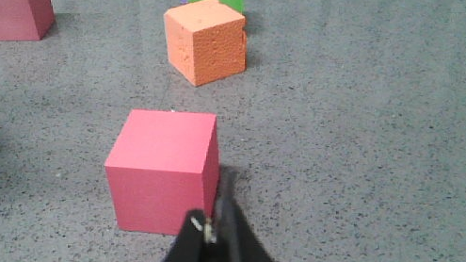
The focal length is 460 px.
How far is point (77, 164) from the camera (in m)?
0.377
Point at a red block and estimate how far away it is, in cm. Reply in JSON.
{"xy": [162, 165], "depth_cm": 28.2}
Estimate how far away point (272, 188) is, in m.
0.345
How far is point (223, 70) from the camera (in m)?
0.469
